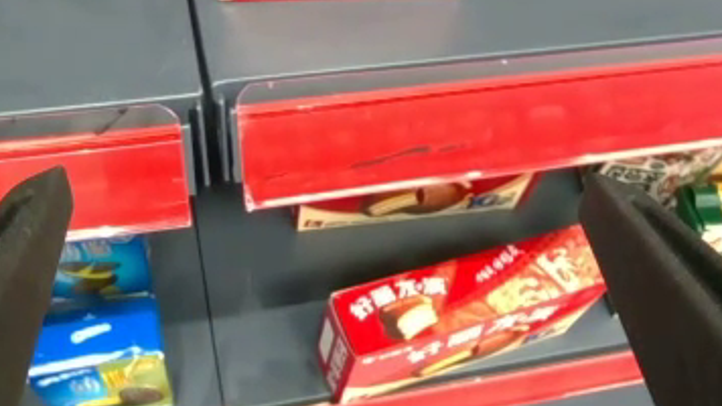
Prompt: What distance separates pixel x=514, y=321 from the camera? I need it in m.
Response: Somewhere near 0.580 m.

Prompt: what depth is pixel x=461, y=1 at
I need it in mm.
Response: Around 275 mm.

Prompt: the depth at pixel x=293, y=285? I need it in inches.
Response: Estimated at 25.7 in.

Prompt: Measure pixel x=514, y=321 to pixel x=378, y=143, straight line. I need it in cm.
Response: Roughly 37.1 cm.

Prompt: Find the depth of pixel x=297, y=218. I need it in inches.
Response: 26.6 in.

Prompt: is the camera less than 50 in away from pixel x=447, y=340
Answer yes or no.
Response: yes

